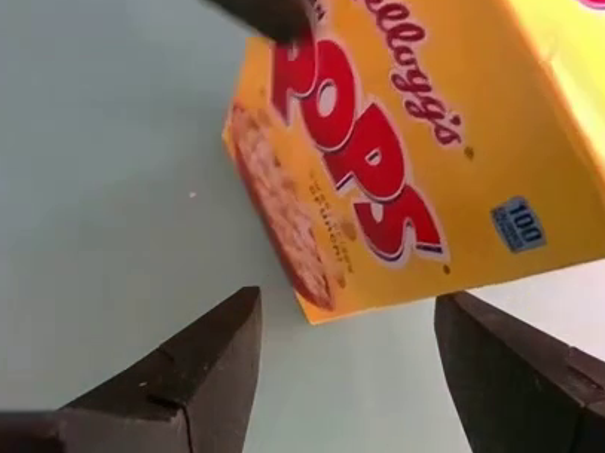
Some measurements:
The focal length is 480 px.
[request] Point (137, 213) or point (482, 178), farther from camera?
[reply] That would be point (137, 213).
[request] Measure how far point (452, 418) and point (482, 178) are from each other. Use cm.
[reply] Roughly 12.7 centimeters in a straight line.
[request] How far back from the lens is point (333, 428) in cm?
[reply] I'd say 15.5 centimeters.
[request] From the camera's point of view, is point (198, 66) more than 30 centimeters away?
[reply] no
